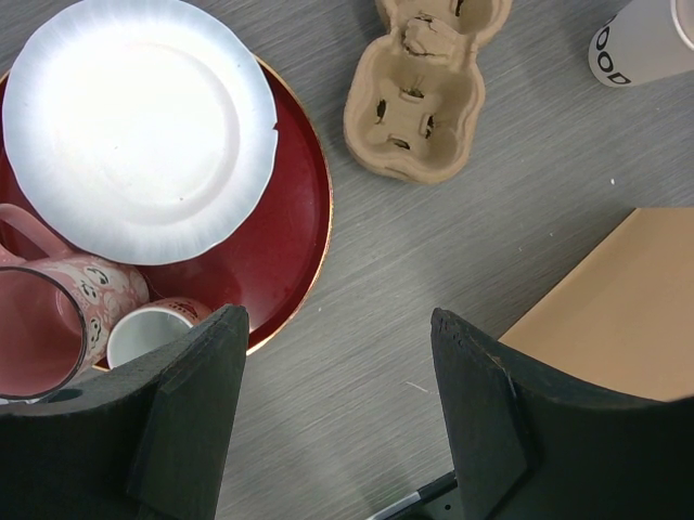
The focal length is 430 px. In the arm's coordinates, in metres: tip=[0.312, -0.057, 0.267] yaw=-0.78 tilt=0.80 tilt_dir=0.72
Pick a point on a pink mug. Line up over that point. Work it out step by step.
Pink mug: pixel (59, 343)
Going straight down, the gripper lands at: (322, 263)
Error right in the picture ≈ -0.201 m
Error up in the picture ≈ -0.057 m
Picture right, in the arm's axes = (cos(yaw), sin(yaw)) = (cos(-0.78), sin(-0.78)) = (0.711, -0.703)
Picture up, in the arm's axes = (-sin(yaw), cos(yaw)) = (0.703, 0.711)
Move = error right × picture right + error up × picture up = -0.201 × (0.711, -0.703) + (-0.057) × (0.703, 0.711) = (-0.183, 0.101) m
Goal = tip + move = (0.312, -0.057) + (-0.183, 0.101) = (0.129, 0.044) m
Distance to move = √((-0.183)² + 0.101²) = 0.209 m
Lined up already (within 0.02 m)? 0.209 ≥ 0.02, so no
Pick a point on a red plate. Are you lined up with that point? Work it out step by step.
Red plate: pixel (266, 268)
Going straight down, the gripper lands at: (322, 263)
Error right in the picture ≈ -0.050 m
Error up in the picture ≈ -0.006 m
Picture right, in the arm's axes = (cos(yaw), sin(yaw)) = (cos(-0.78), sin(-0.78)) = (0.711, -0.703)
Picture up, in the arm's axes = (-sin(yaw), cos(yaw)) = (0.703, 0.711)
Move = error right × picture right + error up × picture up = -0.050 × (0.711, -0.703) + (-0.006) × (0.703, 0.711) = (-0.040, 0.031) m
Goal = tip + move = (0.312, -0.057) + (-0.040, 0.031) = (0.272, -0.026) m
Distance to move = √((-0.040)² + 0.031²) = 0.051 m
Lined up (within 0.02 m)? 0.051 ≥ 0.02, so no
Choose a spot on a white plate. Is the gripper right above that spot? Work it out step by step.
White plate: pixel (141, 116)
Going straight down, the gripper lands at: (322, 263)
Error right in the picture ≈ -0.149 m
Error up in the picture ≈ 0.124 m
Picture right, in the arm's axes = (cos(yaw), sin(yaw)) = (cos(-0.78), sin(-0.78)) = (0.711, -0.703)
Picture up, in the arm's axes = (-sin(yaw), cos(yaw)) = (0.703, 0.711)
Move = error right × picture right + error up × picture up = -0.149 × (0.711, -0.703) + 0.124 × (0.703, 0.711) = (-0.019, 0.193) m
Goal = tip + move = (0.312, -0.057) + (-0.019, 0.193) = (0.293, 0.136) m
Distance to move = √((-0.019)² + 0.193²) = 0.194 m
Lined up (within 0.02 m)? 0.194 ≥ 0.02, so no
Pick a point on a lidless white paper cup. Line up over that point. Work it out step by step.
Lidless white paper cup: pixel (644, 46)
Going straight down, the gripper lands at: (322, 263)
Error right in the picture ≈ 0.252 m
Error up in the picture ≈ 0.172 m
Picture right, in the arm's axes = (cos(yaw), sin(yaw)) = (cos(-0.78), sin(-0.78)) = (0.711, -0.703)
Picture up, in the arm's axes = (-sin(yaw), cos(yaw)) = (0.703, 0.711)
Move = error right × picture right + error up × picture up = 0.252 × (0.711, -0.703) + 0.172 × (0.703, 0.711) = (0.300, -0.055) m
Goal = tip + move = (0.312, -0.057) + (0.300, -0.055) = (0.612, -0.112) m
Distance to move = √(0.300² + (-0.055)²) = 0.305 m
Lined up already (within 0.02 m)? 0.305 ≥ 0.02, so no
